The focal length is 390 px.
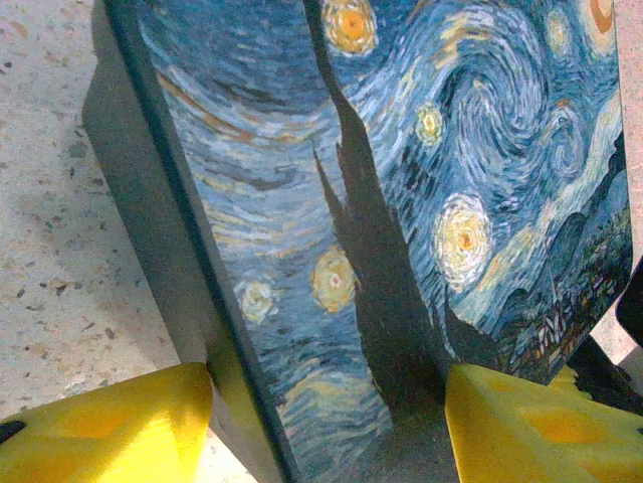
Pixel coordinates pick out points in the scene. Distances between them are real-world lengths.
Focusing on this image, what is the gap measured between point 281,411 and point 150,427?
22mm

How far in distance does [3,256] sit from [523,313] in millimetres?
143

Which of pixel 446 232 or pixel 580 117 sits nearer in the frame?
pixel 446 232

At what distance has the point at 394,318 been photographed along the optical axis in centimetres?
8.2

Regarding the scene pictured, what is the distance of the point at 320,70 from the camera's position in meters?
0.07

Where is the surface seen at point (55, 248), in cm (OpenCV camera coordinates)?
(-7.4, 0.2, 10.8)

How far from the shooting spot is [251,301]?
63 millimetres

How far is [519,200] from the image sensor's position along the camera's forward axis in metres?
0.11

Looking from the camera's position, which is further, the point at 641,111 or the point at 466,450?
the point at 641,111

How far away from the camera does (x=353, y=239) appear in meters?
0.07

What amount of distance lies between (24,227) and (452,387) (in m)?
0.12

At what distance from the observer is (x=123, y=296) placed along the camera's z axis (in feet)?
0.39

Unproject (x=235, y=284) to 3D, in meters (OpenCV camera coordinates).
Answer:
(-0.013, 0.007, 0.061)

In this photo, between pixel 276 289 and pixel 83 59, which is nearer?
pixel 276 289

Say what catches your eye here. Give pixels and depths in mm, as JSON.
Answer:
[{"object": "painted tin", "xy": [402, 201], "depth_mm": 81}]

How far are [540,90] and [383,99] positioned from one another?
0.06 m

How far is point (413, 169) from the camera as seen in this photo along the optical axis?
8.3 cm

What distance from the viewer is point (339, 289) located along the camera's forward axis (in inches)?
2.88
